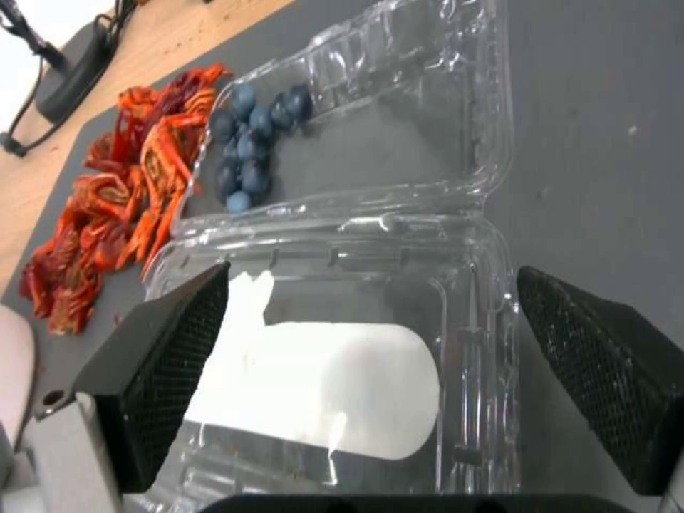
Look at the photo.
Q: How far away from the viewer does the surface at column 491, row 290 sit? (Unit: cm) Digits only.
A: 15.0
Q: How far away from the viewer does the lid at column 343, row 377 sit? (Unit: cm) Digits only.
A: 16.3
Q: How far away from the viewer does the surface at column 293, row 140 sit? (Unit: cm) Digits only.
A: 24.7
